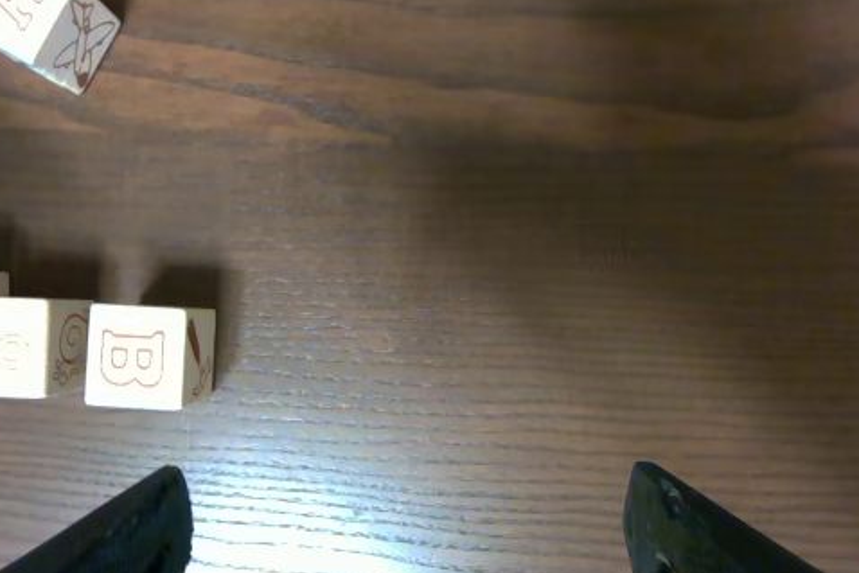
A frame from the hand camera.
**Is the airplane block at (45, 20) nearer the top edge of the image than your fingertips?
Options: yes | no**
yes

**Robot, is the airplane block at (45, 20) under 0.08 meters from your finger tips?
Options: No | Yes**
No

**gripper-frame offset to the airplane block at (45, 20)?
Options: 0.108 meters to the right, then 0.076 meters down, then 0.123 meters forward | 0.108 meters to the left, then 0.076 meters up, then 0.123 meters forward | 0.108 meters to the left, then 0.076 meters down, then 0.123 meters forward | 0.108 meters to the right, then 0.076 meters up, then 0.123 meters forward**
0.108 meters to the left, then 0.076 meters up, then 0.123 meters forward

